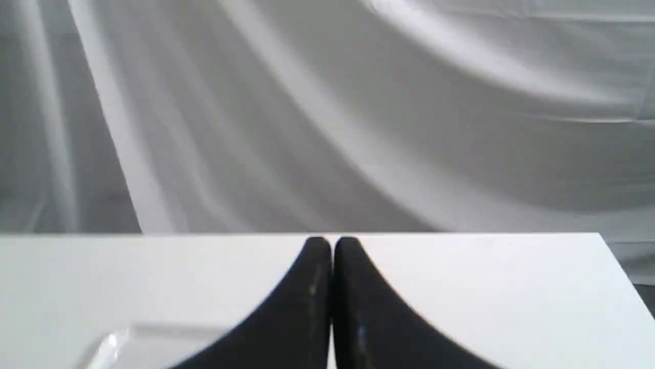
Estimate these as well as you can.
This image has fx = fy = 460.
Tell me the distance from the camera to the spot at pixel column 293, row 346. Measure in millimetres. Roughly is fine. Write numbers in words.
Sixty-six millimetres

Find the distance between the spot at pixel column 586, row 263 and the camera. Measure in millimetres. Roughly is fine. Write numbers in words.
Six hundred thirty-one millimetres

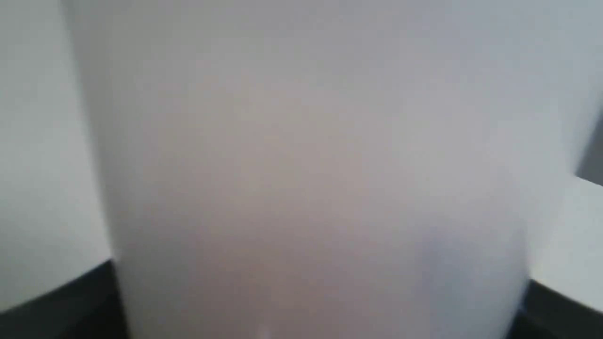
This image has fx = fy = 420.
Tell me the distance from the camera to the spot at pixel column 563, row 249. Measure in millimetres. Roughly is fine. Write numbers in words.
Two hundred eighty-one millimetres

Find the distance between the spot at pixel column 598, row 263 and the camera. Measure in millimetres. Roughly is fine. Write numbers in words.
Two hundred seventy-one millimetres

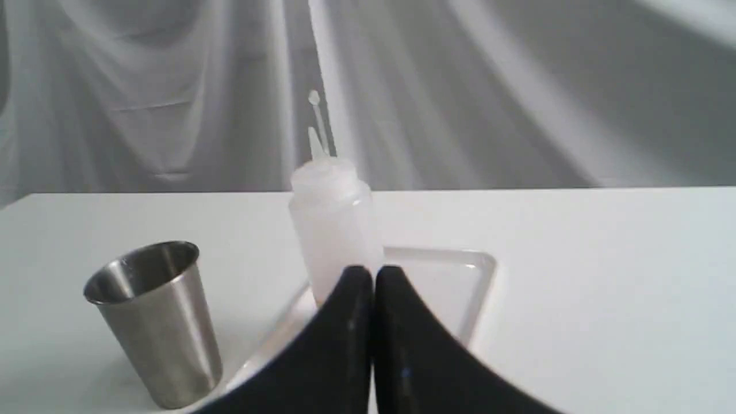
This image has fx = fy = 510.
Tell me the distance from the camera to the spot at pixel column 504, row 203. Measure in millimetres. Roughly is fine. Write numbers in words.
Seven hundred twenty-seven millimetres

Find the distance between the spot at pixel column 570, row 284 and the camera. Measure in millimetres. Roughly is fine. Write numbers in words.
Five hundred thirty-three millimetres

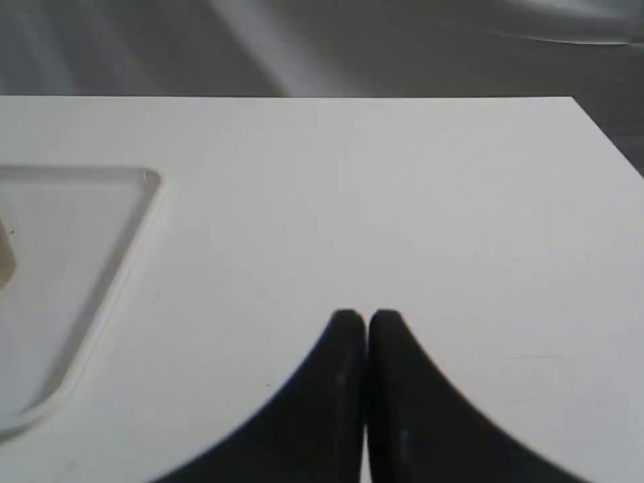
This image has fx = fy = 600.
Tell me the distance from the camera to the spot at pixel column 565, row 107. Measure in millimetres. Roughly is fine. Write numbers in words.
Seven hundred seven millimetres

Find the distance between the spot at pixel column 7, row 369 and the camera. Measure in millimetres. Roughly is fine. Write numbers in words.
Three hundred fifty-three millimetres

